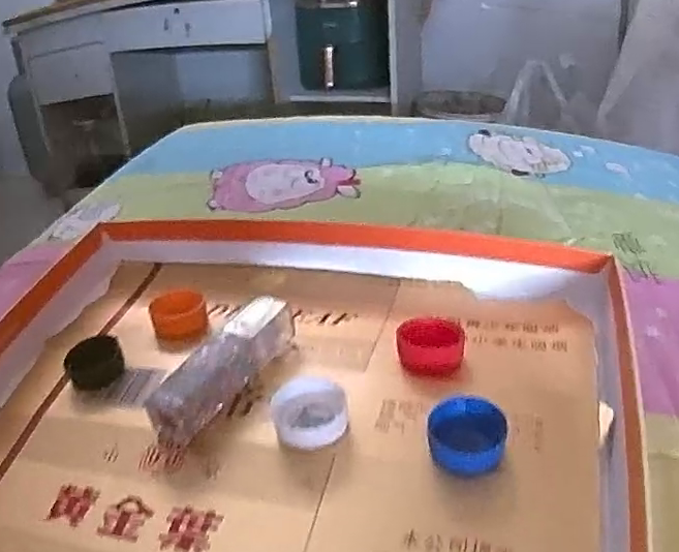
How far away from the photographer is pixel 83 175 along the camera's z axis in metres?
2.122

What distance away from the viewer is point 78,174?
2.122 metres

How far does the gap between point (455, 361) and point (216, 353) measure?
102mm

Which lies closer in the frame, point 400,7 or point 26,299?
point 26,299

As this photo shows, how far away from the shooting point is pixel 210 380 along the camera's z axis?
25.7 centimetres

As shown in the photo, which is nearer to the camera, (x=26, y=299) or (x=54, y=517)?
(x=54, y=517)

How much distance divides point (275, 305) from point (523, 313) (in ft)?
0.402

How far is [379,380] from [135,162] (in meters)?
0.407

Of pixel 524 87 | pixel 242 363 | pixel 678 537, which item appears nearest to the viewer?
pixel 678 537

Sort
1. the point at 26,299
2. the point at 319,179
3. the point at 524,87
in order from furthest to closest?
1. the point at 524,87
2. the point at 319,179
3. the point at 26,299

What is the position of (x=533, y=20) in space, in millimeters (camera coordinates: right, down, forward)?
(588, -843, 1846)

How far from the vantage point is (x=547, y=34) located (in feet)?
6.073

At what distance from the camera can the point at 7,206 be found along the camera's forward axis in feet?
7.811

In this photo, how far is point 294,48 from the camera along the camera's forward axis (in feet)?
5.711

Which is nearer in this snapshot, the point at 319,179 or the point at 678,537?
the point at 678,537

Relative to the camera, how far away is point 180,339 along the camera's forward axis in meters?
0.317

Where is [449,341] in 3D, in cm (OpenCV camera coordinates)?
(5.0, 2.9, 28.8)

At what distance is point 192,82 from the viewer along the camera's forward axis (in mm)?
2065

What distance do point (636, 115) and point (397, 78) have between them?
24.37 inches

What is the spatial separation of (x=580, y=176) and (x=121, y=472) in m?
0.410

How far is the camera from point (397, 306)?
0.328 meters

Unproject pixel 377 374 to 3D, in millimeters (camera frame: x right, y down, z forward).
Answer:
(17, 43, 277)

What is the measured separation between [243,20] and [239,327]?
154.3cm
